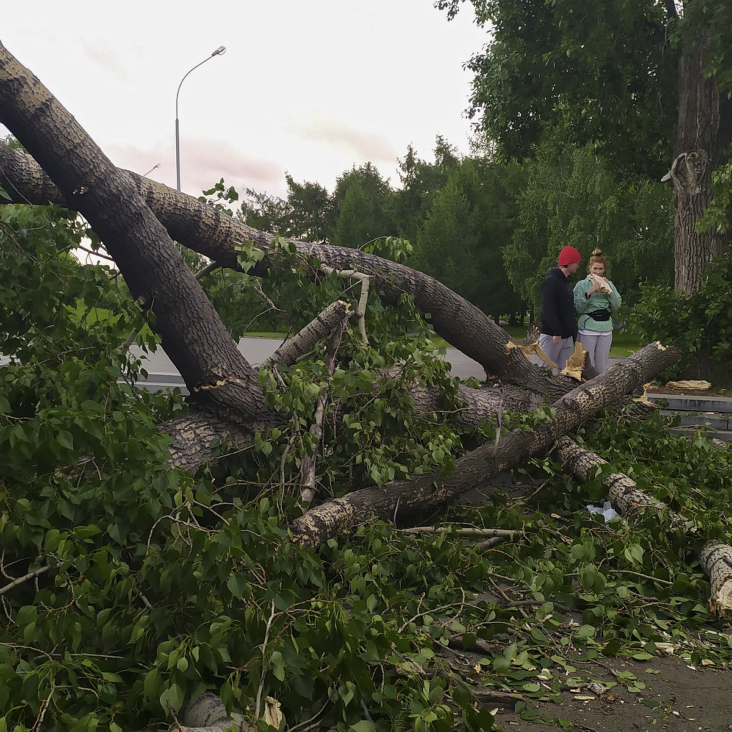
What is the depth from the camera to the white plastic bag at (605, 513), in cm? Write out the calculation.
Edge pixels: (586, 507), (619, 518)
Actual size across the line of sight ≈ 22.7 cm
Size in the image = √((619 − 586)² + (518 − 507)²) = 35 px
Focal length ≈ 670 px
Depth = focal length × actual size ÷ size in the image = 670 × 22.7 ÷ 35 = 434.5 cm
